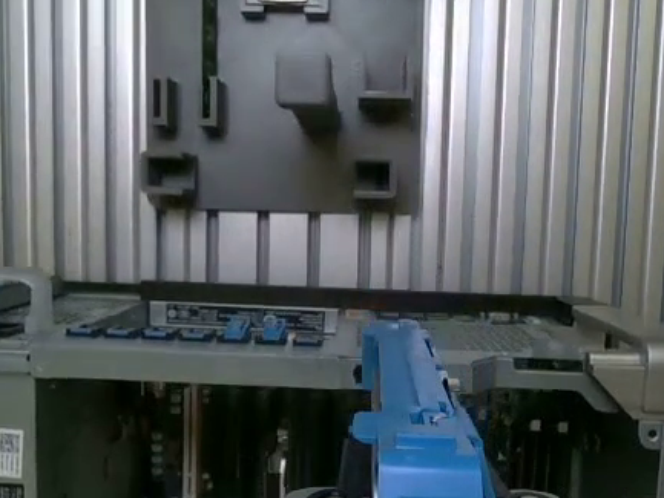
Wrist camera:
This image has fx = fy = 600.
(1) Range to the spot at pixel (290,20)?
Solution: Close to 45.0 cm.
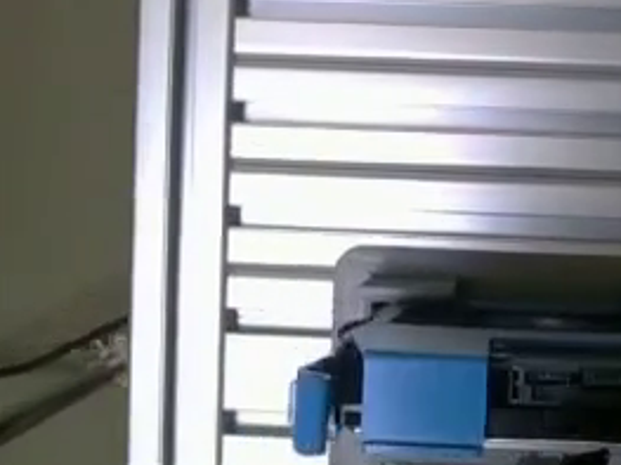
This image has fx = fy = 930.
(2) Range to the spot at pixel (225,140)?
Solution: Close to 36.4 cm.
